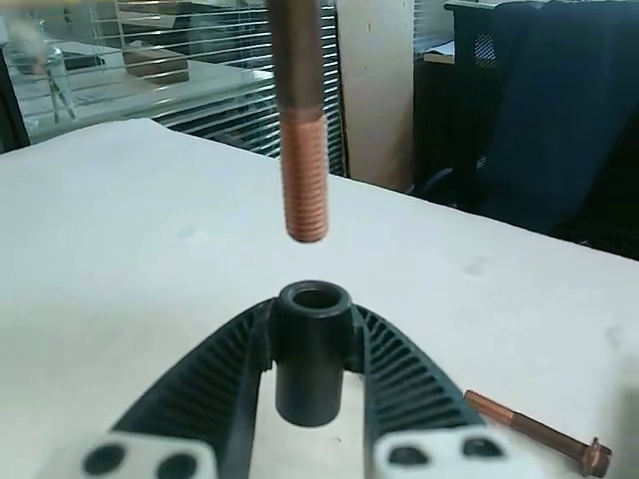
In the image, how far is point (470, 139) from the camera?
601mm

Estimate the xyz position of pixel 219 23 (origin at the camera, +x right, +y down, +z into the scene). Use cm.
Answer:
(-25.1, -49.5, 103.4)

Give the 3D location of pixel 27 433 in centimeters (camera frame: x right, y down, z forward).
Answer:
(-16.0, 10.3, 23.7)

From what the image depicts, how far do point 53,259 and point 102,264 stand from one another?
1.72 inches

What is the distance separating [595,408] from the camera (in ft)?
0.87

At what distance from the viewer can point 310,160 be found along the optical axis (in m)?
0.10

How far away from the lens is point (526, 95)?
45.8 cm

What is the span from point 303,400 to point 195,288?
242mm

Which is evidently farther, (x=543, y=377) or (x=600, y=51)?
(x=600, y=51)

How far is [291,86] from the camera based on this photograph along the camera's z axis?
0.09 meters

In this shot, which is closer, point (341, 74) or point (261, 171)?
point (261, 171)

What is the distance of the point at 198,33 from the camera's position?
39.31 inches

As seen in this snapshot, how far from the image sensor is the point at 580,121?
433 millimetres

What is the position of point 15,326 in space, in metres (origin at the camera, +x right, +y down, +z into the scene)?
(-0.214, 0.059, 0.307)

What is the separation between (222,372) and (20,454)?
0.20 meters

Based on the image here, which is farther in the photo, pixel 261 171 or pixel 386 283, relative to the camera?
pixel 261 171

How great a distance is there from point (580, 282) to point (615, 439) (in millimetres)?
153

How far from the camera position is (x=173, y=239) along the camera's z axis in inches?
16.26

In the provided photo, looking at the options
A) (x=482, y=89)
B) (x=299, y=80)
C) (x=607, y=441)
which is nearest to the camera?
(x=299, y=80)

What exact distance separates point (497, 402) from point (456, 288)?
4.33 inches

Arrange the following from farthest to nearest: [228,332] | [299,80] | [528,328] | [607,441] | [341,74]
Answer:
[341,74]
[528,328]
[607,441]
[228,332]
[299,80]

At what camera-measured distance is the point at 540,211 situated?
47.8cm

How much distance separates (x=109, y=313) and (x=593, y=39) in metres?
0.47
